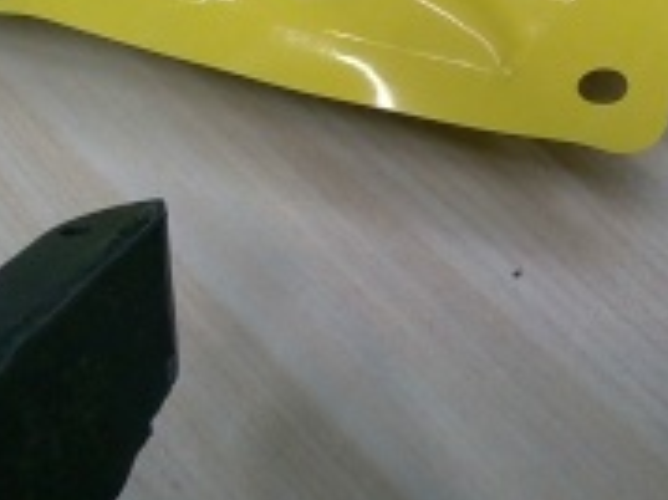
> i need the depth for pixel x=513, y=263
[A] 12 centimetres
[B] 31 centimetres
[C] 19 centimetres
A
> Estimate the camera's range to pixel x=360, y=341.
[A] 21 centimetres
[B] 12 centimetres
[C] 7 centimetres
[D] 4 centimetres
B
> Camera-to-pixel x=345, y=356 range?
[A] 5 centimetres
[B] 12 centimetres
B
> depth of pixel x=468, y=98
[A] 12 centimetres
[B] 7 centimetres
A
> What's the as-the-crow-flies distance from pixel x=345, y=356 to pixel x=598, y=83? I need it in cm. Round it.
5 centimetres
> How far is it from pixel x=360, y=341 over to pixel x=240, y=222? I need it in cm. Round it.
3 centimetres
